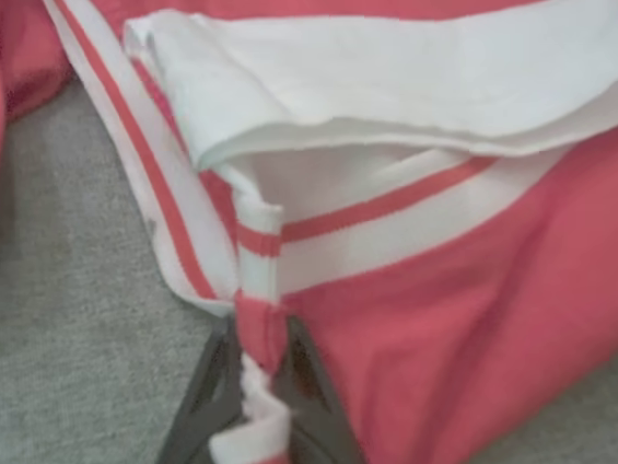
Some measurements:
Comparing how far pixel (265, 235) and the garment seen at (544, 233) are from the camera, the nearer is pixel (265, 235).
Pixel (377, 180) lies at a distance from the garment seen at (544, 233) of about 0.04m.
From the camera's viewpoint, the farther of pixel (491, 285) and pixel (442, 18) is pixel (442, 18).
